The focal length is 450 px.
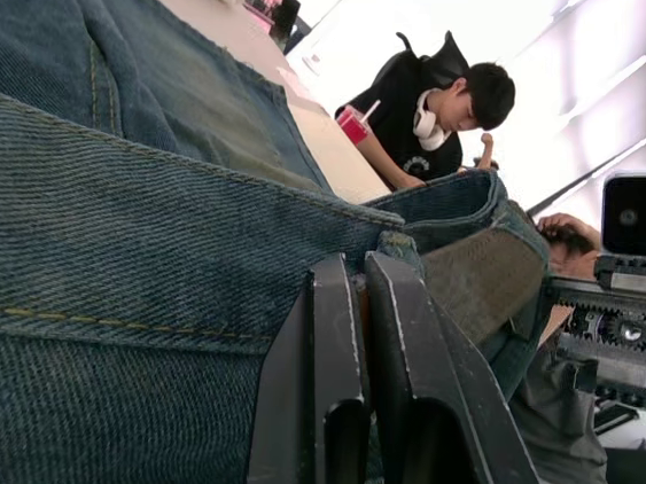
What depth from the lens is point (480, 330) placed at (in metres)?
0.140

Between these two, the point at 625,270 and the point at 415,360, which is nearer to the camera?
the point at 415,360

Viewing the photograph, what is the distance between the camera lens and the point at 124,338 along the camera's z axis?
0.283ft

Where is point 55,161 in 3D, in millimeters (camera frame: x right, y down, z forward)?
(-52, -16, 87)

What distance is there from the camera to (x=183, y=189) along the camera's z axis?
0.102 meters

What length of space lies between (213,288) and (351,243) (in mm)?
40

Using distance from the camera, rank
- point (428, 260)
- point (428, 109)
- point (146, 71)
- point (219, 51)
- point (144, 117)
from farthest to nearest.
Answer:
point (428, 109) → point (219, 51) → point (146, 71) → point (144, 117) → point (428, 260)

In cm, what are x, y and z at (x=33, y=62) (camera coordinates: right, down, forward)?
(-11.2, -7.0, 17.3)

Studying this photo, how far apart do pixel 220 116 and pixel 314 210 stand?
0.254m

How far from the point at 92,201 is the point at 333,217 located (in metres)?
0.058

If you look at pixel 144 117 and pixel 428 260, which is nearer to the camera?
pixel 428 260

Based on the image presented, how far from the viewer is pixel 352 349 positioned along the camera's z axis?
6.5 cm

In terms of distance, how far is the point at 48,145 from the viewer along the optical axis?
0.287 feet

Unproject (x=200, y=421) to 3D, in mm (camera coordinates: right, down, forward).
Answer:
(-24, 36, 89)

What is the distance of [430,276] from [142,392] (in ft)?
0.258

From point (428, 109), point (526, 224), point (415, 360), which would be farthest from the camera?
point (428, 109)

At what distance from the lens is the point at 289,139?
1.510 feet

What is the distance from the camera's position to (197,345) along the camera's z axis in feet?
0.308

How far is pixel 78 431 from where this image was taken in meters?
0.077

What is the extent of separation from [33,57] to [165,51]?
0.178 meters

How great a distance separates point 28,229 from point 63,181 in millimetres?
12

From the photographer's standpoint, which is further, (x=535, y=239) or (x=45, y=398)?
(x=535, y=239)

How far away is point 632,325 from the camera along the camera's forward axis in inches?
7.74
